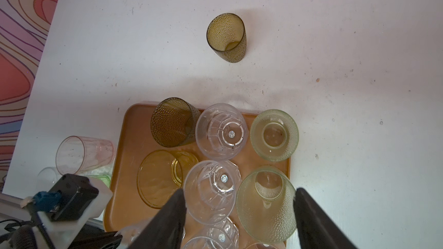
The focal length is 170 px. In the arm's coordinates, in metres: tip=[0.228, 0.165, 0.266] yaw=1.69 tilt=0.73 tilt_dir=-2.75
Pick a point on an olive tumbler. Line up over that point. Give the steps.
Olive tumbler: at (227, 37)
Going straight down, the gripper lands at: (265, 158)
Error right in the image ≈ -0.072 m
Error up in the image ≈ 0.239 m
Image right, in the arm's axes = (cos(yaw), sin(yaw)) = (cos(1.69), sin(1.69)) = (-0.119, 0.993)
Image up, in the arm's axes = (-sin(yaw), cos(yaw)) = (-0.993, -0.119)
Move = error right · image right + error up · image up = -0.072 · (-0.119, 0.993) + 0.239 · (-0.993, -0.119) = (-0.229, -0.100) m
New position = tip + move = (0.228, 0.165) + (-0.229, -0.100) = (-0.001, 0.065) m
Length of the move = √((-0.229)² + (-0.100)²) = 0.250 m
Lined up before the move (within 0.02 m)? 0.250 ≥ 0.02, so no
